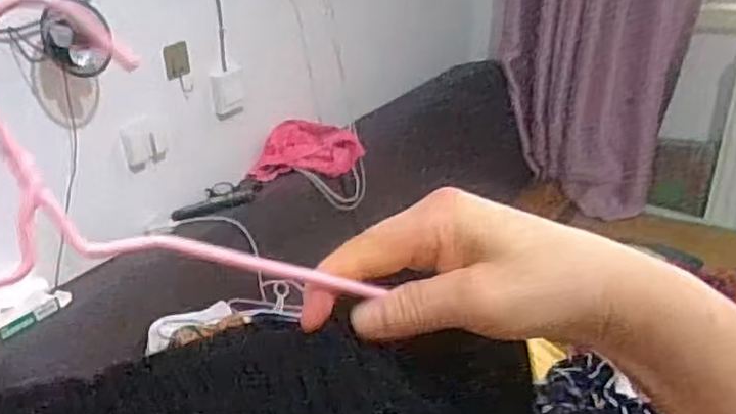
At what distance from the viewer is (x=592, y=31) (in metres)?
2.23

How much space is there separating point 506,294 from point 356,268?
0.216ft

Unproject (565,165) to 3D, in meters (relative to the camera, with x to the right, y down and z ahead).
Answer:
(0.599, -0.121, 2.385)

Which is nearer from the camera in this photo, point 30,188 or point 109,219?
point 30,188

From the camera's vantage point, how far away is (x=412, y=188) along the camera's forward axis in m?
2.71

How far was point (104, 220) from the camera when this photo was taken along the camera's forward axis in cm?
140.8

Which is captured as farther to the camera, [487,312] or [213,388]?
[213,388]

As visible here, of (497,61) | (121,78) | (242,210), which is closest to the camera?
(121,78)

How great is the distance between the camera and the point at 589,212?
7.980ft

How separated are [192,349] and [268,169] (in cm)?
59.4

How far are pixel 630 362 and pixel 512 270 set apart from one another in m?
0.07

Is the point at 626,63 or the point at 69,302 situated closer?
the point at 69,302

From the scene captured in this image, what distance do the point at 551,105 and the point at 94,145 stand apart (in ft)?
4.96

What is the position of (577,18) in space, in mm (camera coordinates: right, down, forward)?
(580, -532, 2250)

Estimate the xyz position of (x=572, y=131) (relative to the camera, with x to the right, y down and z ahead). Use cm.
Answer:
(60.9, -22.2, 235.7)

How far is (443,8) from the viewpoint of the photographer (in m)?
2.44

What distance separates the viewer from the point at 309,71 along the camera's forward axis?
190.8 cm

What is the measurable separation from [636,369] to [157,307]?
113.3 cm

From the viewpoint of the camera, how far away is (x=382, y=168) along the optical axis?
9.027ft

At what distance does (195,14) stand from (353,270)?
132.3 centimetres

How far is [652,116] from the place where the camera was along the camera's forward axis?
88.91 inches

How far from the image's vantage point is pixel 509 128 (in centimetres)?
252.5

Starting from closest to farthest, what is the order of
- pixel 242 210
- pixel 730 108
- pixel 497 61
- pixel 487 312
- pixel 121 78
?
1. pixel 487 312
2. pixel 121 78
3. pixel 242 210
4. pixel 730 108
5. pixel 497 61
